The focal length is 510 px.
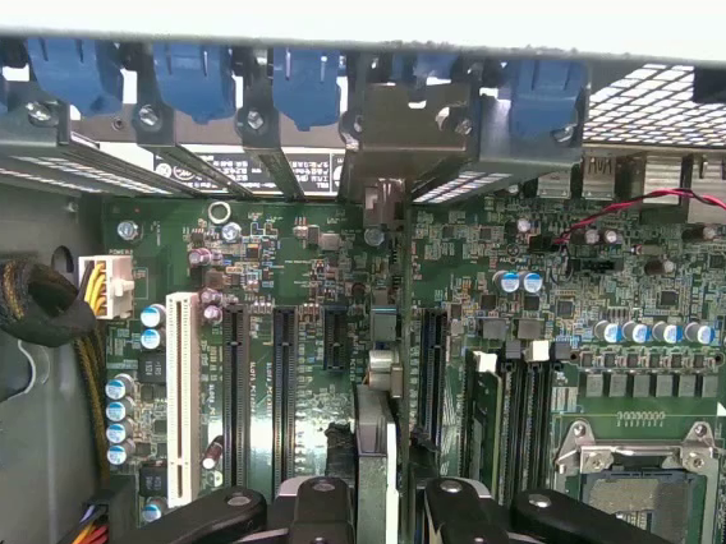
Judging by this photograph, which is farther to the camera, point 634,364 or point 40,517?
point 634,364

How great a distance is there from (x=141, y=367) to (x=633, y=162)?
20.9 centimetres

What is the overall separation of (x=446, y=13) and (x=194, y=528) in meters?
0.09

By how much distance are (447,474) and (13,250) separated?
7.23 inches

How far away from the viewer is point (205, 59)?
0.08 metres

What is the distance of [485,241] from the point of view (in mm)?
213

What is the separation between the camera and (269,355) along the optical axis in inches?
8.20

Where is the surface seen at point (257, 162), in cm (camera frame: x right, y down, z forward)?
(-2.6, -2.7, 12.7)

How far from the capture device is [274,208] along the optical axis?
206 mm

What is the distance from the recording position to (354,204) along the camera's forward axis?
209mm

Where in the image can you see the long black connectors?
(281, 387)

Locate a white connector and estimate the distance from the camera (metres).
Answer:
(180, 401), 0.195 metres

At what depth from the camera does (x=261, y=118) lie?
97 mm

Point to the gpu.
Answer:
[375,469]

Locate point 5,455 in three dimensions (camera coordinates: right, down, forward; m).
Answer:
(-0.112, 0.058, 0.153)

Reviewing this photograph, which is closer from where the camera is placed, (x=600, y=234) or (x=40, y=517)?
(x=40, y=517)

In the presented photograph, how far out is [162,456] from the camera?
207 mm

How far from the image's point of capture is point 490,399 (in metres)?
0.19

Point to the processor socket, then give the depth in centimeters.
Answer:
[629,469], 21.9 centimeters

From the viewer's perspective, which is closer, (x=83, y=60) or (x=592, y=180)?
(x=83, y=60)

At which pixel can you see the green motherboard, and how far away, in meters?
[317, 272], 0.209 meters

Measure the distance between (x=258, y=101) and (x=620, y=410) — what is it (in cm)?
20.4
